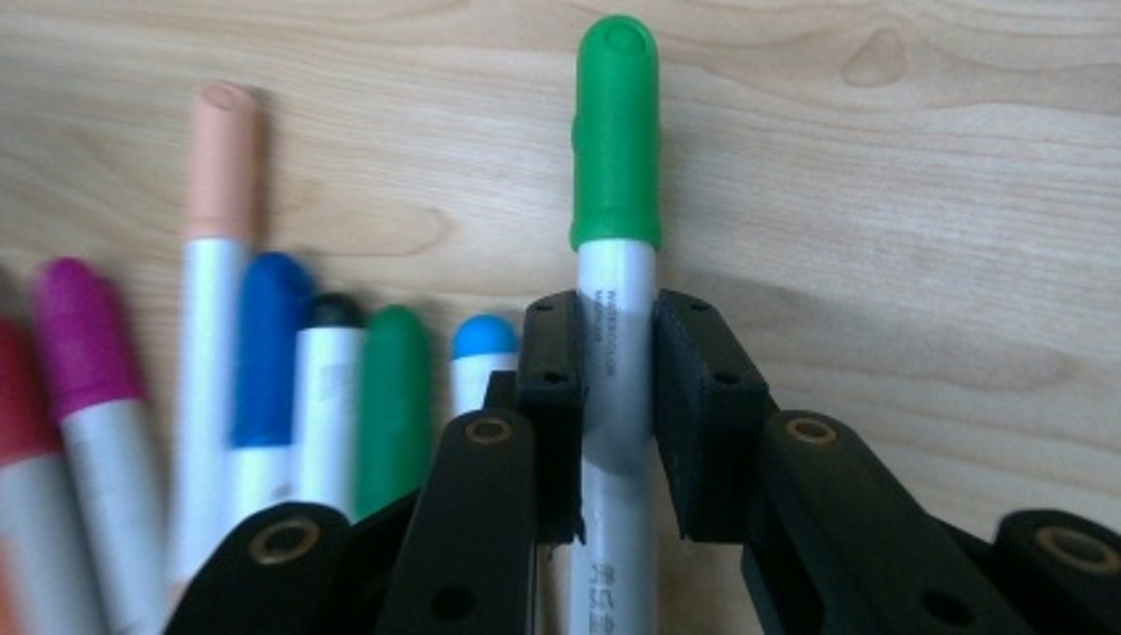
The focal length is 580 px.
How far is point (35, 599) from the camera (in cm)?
13.3
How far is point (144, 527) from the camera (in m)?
0.138
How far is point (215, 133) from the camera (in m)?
0.150
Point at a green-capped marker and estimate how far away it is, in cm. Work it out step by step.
Position in the image: (614, 170)
Endpoints: (572, 133), (659, 133)
Size in pixels = 659 - 572 = 87 px
Physical size ≈ 1.6 cm
Distance from the camera = focal length · physical size / size in pixels = 580 · 1.6 / 87 = 10.7 cm
